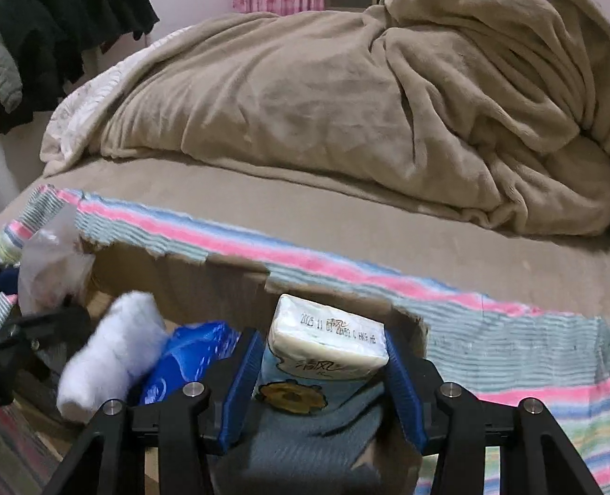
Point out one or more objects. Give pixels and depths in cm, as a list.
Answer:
- heaped beige blanket [373,115]: 29.7 cm
- white roll [109,355]: 11.0 cm
- tissue pack [321,350]: 9.2 cm

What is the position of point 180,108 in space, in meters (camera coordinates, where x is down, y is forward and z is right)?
(-0.205, 0.364, -0.184)

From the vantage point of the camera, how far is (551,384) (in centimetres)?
14.1

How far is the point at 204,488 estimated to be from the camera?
0.134ft

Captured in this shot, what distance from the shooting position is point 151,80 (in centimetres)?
42.8

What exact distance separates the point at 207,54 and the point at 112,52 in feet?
4.631

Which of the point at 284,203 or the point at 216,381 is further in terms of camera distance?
the point at 284,203

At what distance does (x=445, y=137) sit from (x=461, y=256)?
131mm

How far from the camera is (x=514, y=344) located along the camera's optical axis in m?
0.169

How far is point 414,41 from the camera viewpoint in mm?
274

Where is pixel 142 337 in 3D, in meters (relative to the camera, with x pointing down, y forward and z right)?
(0.046, 0.129, -0.086)

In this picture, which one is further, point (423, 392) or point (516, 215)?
point (516, 215)

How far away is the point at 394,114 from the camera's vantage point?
0.293 meters

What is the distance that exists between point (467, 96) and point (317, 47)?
215 millimetres

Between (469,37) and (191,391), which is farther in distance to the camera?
(469,37)

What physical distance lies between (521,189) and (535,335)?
0.186 metres

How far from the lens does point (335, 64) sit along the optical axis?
301mm

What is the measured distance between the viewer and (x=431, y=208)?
32.9 cm
